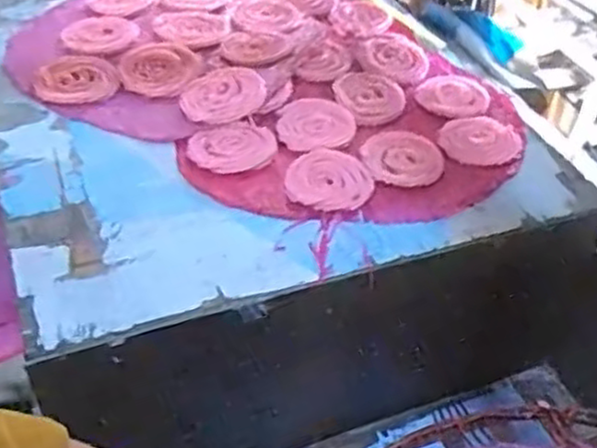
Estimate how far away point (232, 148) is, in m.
0.699
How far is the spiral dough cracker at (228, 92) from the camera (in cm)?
75.1
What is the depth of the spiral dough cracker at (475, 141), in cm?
74.1
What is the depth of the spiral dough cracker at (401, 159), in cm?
71.1
